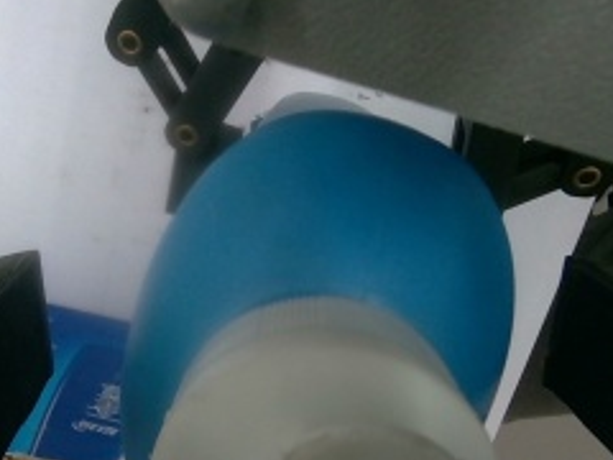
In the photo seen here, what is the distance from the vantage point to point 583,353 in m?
0.11

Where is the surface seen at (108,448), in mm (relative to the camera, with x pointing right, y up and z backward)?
(-92, -101, -246)

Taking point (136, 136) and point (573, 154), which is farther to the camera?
point (136, 136)

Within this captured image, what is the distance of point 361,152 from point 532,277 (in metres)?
0.36

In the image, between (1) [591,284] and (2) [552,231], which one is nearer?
(1) [591,284]

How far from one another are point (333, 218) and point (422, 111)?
321 millimetres

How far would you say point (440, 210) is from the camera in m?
0.06

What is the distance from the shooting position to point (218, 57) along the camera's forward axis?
0.09m

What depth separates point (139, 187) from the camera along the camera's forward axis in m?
0.36

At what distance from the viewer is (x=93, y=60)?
1.121 feet

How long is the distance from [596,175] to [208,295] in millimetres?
73

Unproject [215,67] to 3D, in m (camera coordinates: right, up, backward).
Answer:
(-0.015, 0.027, -0.092)

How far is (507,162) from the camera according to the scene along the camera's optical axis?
0.327 ft

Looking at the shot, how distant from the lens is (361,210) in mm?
58

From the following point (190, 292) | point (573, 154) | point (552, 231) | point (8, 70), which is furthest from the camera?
point (552, 231)

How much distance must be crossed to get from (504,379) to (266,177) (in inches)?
15.50

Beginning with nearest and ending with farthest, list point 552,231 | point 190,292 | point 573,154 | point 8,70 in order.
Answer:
point 190,292 → point 573,154 → point 8,70 → point 552,231

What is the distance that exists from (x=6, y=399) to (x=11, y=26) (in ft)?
1.06

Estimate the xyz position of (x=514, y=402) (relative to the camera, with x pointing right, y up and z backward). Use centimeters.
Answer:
(17.6, -14.8, -49.6)

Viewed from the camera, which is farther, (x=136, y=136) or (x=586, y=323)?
(x=136, y=136)

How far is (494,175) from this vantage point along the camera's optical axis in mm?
101

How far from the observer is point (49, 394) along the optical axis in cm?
27.1

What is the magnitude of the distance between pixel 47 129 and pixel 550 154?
0.33 m
